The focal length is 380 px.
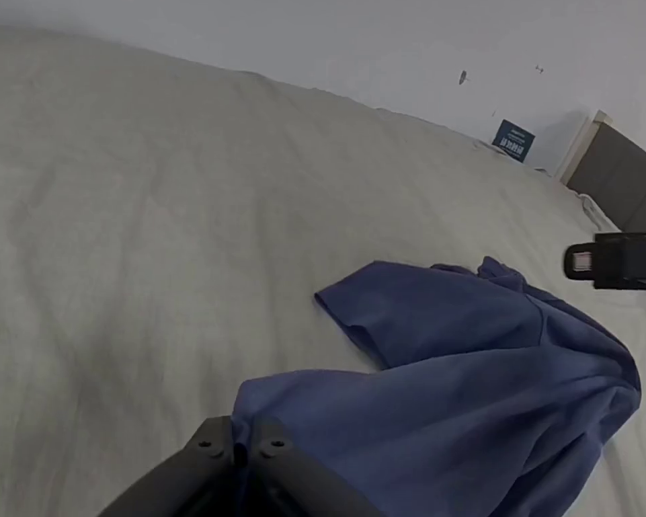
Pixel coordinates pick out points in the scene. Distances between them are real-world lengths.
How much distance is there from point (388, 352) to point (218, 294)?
0.134 metres

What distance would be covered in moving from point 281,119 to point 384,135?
0.802 ft

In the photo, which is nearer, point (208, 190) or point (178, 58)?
point (208, 190)

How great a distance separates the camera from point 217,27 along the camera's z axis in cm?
83.5

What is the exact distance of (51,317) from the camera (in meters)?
0.195

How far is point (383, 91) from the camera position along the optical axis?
3.421 feet

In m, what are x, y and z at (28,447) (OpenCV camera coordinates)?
(-0.143, 0.099, 0.137)

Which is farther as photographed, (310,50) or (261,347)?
(310,50)

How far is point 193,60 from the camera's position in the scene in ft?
2.859

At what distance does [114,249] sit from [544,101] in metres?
1.414

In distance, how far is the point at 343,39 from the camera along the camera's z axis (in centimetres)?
92.5

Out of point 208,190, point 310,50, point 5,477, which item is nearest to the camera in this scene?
point 5,477

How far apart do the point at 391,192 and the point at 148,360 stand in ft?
1.358

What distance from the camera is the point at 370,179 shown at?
541mm

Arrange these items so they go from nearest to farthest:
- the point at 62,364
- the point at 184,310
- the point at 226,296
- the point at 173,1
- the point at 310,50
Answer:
1. the point at 62,364
2. the point at 184,310
3. the point at 226,296
4. the point at 173,1
5. the point at 310,50

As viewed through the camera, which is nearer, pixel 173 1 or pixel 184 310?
pixel 184 310

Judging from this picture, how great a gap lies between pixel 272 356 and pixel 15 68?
2.103 ft

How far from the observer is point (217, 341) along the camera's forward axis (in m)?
0.240

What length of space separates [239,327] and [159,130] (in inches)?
11.89

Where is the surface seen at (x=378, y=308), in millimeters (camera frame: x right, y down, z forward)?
(44, 39, 300)

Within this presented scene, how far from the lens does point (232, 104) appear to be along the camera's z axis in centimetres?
59.3

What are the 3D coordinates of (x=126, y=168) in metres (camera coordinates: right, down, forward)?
(-0.194, -0.092, 0.339)

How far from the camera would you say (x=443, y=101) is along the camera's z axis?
1.099 m
